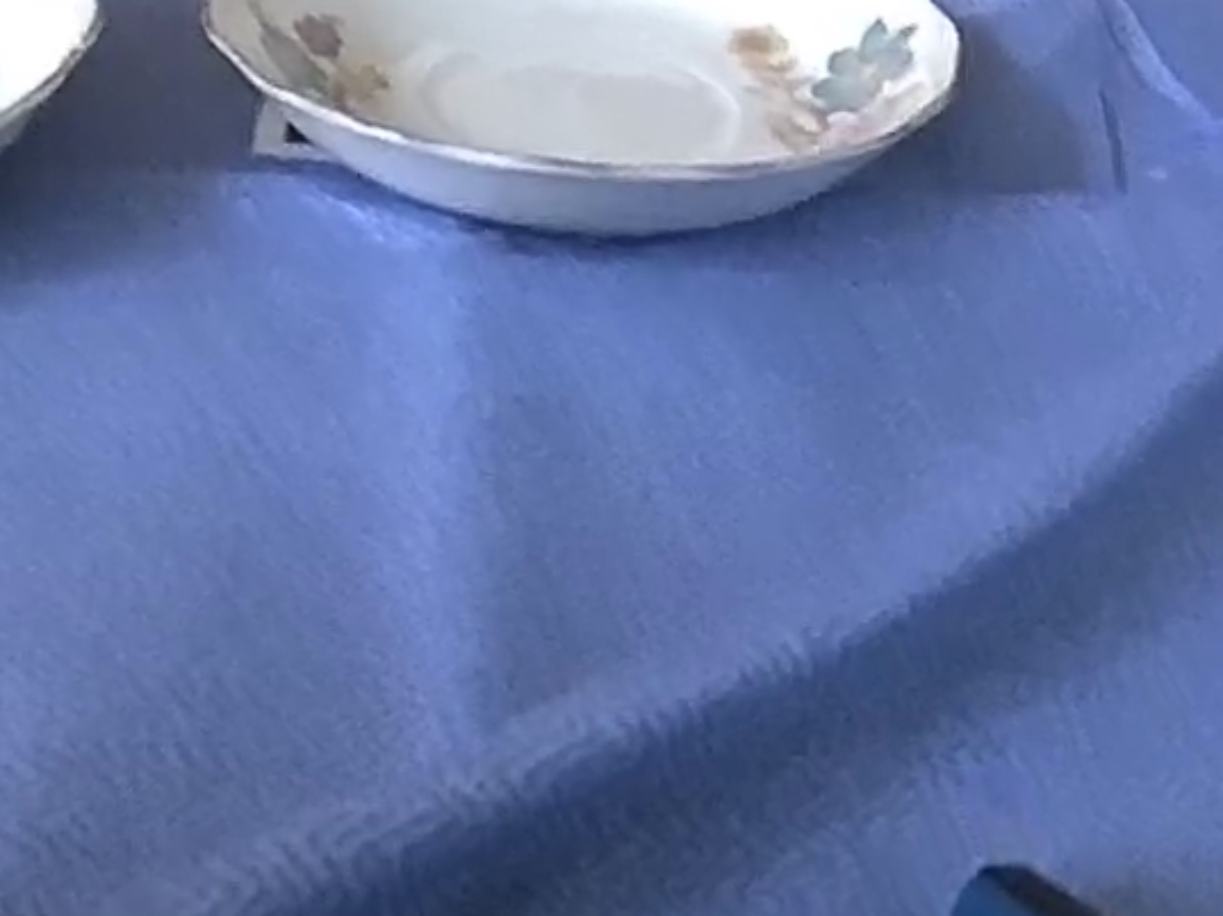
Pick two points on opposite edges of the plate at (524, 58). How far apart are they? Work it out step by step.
Actual span ≈ 10.5 cm
Edge pixels: (235, 63), (957, 63)
Span in pixels = 957 - 235 = 722 px
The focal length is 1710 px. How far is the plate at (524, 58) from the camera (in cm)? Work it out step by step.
Depth = focal length * actual span / span in pixels = 1710 * 10.5 / 722 = 24.9 cm
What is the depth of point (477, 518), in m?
0.179
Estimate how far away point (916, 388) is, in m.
0.194
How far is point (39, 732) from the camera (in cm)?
15.9
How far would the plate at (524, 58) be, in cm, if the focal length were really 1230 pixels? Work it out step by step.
Depth = focal length * actual span / span in pixels = 1230 * 10.5 / 722 = 17.9 cm
